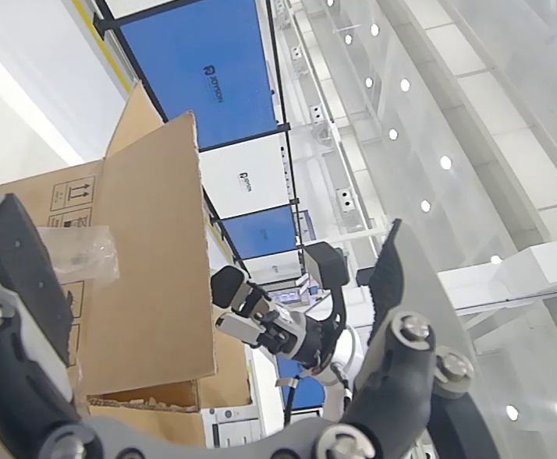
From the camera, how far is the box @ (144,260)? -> 0.28 metres
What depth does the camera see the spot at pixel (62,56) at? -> 1.73 metres
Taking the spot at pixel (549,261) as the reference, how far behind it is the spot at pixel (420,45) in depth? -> 1.48 metres
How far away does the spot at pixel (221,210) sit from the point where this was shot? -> 4.69 metres
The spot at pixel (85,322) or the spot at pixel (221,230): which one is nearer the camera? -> the spot at pixel (85,322)
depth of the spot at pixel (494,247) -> 5.66 metres
